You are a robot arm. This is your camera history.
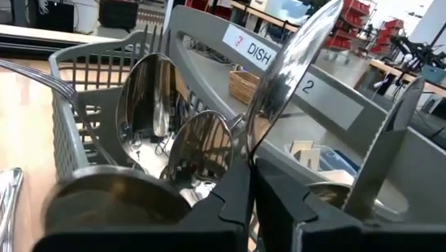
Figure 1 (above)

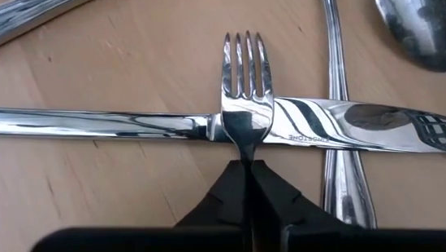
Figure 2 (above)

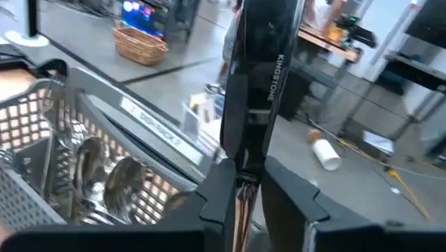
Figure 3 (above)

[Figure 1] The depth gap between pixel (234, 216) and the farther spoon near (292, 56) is 3 cm.
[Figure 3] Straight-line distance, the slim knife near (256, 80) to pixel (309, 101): 307 cm.
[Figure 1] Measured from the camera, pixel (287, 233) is 6 cm away.
